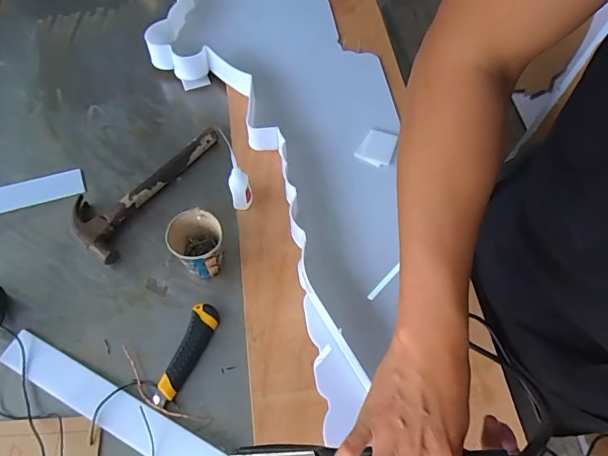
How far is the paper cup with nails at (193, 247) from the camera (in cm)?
65.1
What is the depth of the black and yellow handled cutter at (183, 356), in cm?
61.3
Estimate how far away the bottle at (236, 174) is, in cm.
66.0
